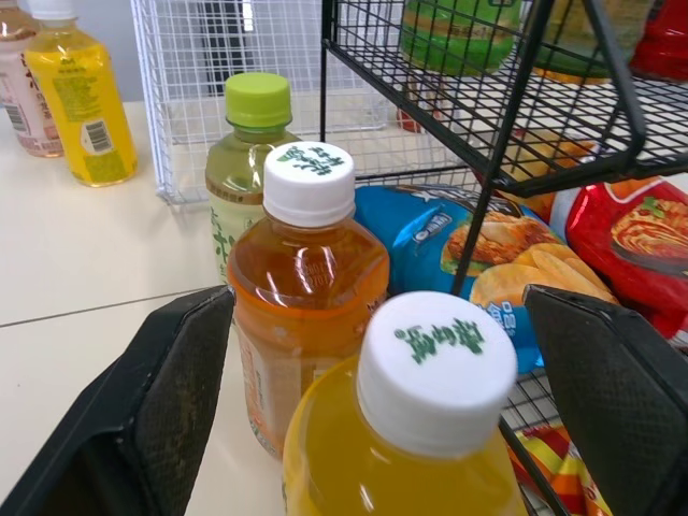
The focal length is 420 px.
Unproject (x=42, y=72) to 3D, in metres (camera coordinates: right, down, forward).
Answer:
(-0.246, -0.151, 0.339)

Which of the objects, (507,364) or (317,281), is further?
(317,281)

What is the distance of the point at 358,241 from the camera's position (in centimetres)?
15.5

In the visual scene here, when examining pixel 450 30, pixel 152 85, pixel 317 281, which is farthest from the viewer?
pixel 152 85

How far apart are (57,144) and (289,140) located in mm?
363

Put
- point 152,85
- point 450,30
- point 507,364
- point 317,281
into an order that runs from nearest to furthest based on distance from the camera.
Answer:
point 507,364 < point 317,281 < point 450,30 < point 152,85

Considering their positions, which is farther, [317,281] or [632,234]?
[632,234]

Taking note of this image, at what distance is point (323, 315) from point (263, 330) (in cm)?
2.3

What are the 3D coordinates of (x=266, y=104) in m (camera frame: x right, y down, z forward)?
(-0.036, -0.070, 0.190)

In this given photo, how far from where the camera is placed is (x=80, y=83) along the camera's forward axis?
0.351m

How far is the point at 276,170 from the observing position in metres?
0.131

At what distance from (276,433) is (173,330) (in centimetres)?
14.5

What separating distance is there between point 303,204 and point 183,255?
24.3 centimetres

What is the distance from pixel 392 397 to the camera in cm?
7.0

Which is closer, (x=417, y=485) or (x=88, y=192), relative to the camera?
(x=417, y=485)

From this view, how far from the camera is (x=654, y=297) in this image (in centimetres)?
22.1

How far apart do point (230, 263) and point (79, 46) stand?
0.314m

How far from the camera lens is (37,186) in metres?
0.408

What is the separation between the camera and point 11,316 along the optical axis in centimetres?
28.5

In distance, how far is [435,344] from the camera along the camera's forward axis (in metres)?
0.073

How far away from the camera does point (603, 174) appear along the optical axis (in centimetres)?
9.6

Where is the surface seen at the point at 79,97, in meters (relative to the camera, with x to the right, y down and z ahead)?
(-0.227, -0.137, 0.355)
